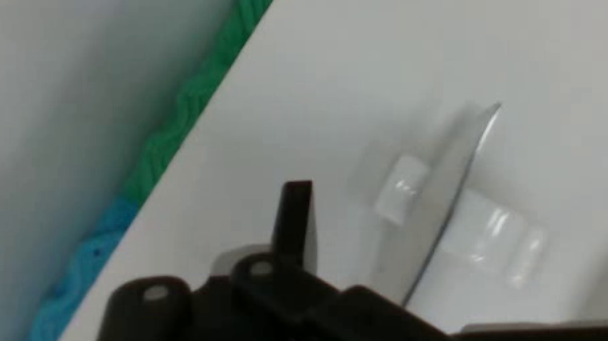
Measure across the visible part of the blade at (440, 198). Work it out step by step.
Real size ≈ 1.8 cm
Opposite edges: (421, 190), (455, 206)
Size in the image = √((455 − 421)² + (206 − 190)²) = 38 px
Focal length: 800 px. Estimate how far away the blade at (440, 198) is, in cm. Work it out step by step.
Depth = focal length × real size / size in the image = 800 × 1.8 / 38 = 37.9 cm
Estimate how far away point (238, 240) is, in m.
0.398
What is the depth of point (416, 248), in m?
0.381
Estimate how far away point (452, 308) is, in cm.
37.3
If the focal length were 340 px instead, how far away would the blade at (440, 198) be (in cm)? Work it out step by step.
Depth = focal length × real size / size in the image = 340 × 1.8 / 38 = 16.1 cm
